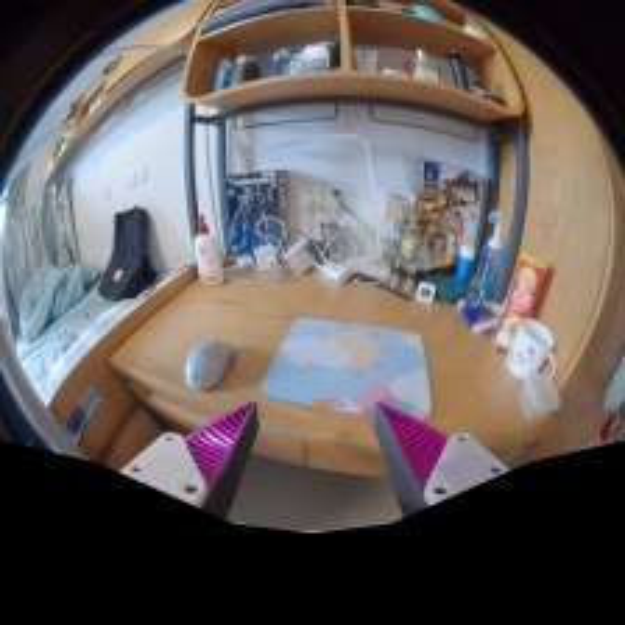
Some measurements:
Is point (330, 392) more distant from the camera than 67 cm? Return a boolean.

False

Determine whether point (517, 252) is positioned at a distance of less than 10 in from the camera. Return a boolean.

False

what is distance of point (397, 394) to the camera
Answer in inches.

It's about 13 in away.

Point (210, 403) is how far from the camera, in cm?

Around 33 cm.

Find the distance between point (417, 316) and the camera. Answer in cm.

Point (417, 316) sits about 52 cm away.

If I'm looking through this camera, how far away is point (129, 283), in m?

Estimated at 0.87 m.

